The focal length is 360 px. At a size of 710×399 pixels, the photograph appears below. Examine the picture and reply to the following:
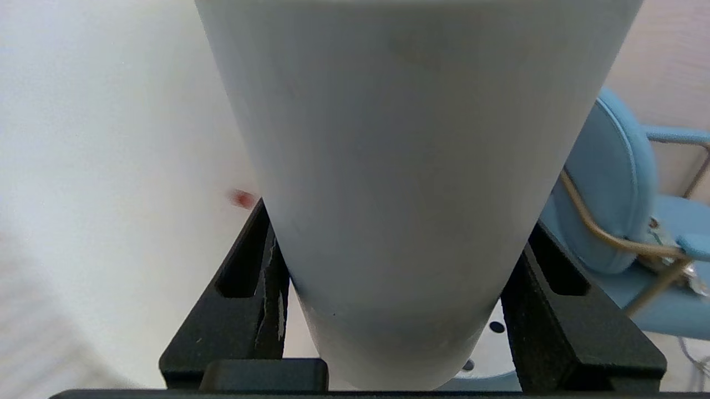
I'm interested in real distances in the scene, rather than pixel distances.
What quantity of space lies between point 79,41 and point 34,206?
0.267ft

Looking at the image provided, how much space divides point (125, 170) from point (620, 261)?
770mm

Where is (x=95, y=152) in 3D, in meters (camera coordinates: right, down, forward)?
(-0.094, -0.019, 0.129)

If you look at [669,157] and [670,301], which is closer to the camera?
[670,301]

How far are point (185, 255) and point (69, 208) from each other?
0.157 ft

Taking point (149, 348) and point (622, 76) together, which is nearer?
point (149, 348)

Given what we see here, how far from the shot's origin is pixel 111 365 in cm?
21.6

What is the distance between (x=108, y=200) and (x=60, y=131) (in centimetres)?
2.9

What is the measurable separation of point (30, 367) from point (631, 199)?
789 mm

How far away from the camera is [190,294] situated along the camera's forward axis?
0.17 meters

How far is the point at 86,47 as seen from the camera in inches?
4.44

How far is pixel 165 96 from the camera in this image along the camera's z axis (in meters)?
0.12

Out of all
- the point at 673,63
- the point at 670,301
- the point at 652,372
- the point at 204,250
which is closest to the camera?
the point at 652,372

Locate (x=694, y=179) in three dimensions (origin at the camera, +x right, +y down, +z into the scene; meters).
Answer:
(1.068, -0.078, 1.119)

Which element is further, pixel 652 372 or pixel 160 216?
pixel 160 216

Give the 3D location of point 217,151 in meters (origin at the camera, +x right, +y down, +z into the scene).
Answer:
(-0.053, -0.021, 0.140)

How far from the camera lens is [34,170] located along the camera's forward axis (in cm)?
13.7

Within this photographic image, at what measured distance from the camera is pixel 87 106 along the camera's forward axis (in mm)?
121

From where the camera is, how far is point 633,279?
2.249ft

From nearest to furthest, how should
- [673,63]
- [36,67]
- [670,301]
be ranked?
[36,67]
[670,301]
[673,63]

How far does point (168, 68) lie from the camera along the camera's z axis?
121 millimetres

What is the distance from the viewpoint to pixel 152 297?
170mm
